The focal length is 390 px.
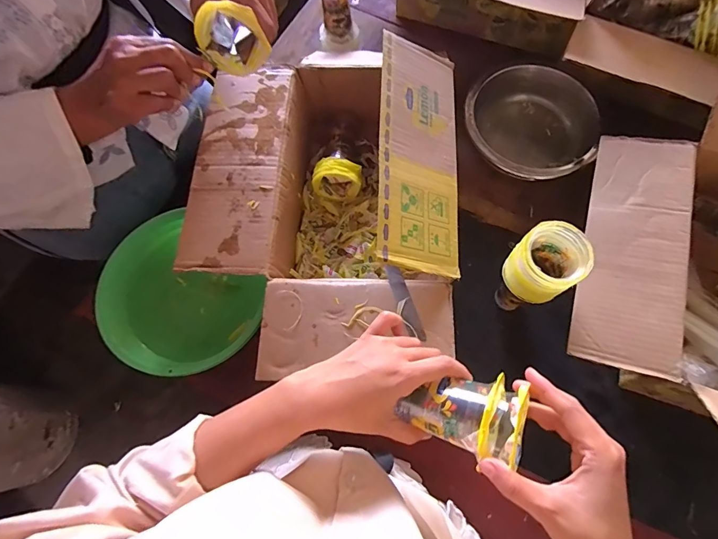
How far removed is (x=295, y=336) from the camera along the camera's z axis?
0.476 m

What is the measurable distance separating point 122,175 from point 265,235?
23.3 centimetres

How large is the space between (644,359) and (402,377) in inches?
12.81

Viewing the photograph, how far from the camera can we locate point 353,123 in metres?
0.663

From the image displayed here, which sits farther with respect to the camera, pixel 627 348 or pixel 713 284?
pixel 713 284

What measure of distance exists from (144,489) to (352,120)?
1.852 feet

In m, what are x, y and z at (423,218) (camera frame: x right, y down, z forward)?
(0.081, -0.063, 0.476)

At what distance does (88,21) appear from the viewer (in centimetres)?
44.4

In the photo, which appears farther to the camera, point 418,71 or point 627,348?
point 418,71

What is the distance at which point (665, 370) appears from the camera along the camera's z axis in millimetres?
428

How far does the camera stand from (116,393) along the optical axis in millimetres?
1346

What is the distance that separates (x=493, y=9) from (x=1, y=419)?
1.389 m

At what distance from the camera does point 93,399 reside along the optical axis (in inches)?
52.78

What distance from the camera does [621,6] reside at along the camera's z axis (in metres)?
0.649

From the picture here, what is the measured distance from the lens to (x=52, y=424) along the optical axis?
1.110 meters

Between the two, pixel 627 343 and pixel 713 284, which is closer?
pixel 627 343

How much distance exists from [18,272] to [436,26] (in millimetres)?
1279

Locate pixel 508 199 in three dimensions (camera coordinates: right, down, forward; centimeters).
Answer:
(25.9, -12.0, 65.6)

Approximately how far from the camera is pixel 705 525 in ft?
1.617

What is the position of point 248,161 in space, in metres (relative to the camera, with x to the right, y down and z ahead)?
(-0.149, -0.149, 0.550)

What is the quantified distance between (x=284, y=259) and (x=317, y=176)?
0.143 metres

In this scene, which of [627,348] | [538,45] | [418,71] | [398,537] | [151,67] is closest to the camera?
[398,537]

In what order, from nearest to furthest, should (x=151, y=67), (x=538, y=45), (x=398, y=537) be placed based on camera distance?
(x=398, y=537) → (x=151, y=67) → (x=538, y=45)
